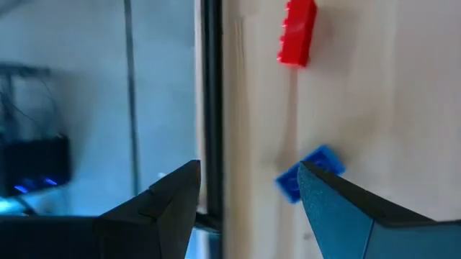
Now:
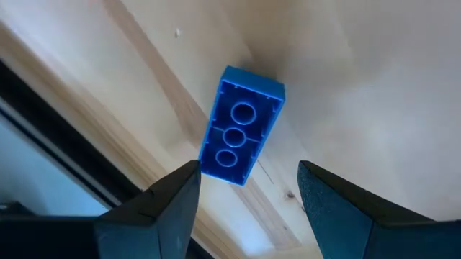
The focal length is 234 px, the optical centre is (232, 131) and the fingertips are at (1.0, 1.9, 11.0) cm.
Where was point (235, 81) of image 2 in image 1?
[326, 151]
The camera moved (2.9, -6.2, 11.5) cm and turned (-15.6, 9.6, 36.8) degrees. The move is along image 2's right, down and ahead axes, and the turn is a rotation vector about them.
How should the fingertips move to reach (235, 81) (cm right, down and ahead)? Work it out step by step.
Match in image 1: (326, 151)
Lens distortion: small
Corrected for the turn = (326, 151) rotated by (15.6, -9.6, -36.8) degrees = (262, 43)
Shift in y = 43 − 81 = -38 px
Pixels from centre = 43 − 131 = -88 px
Depth = (focal length × move down − pixels from centre × move ahead) / shift = (234 × (-6.2) − (-88) × 11.5) / (-38) = (-1450.8 − (-1012)) / (-38) = -438.8 / (-38) = 11.5 cm
Right of the camera = (x − centre x) × depth / focal length = (235 − 232) × 11.5 / 234 = 0.1 cm
Down from the camera = (y − centre y) × depth / focal length = (81 − 131) × 11.5 / 234 = -2.5 cm
Offset = (right, down, depth) − fingertips = (0.1, -2.5, 11.5) − (1.0, 1.9, 11.0) = (-0.9, -4.4, 0.5) cm
Between the fingers? no
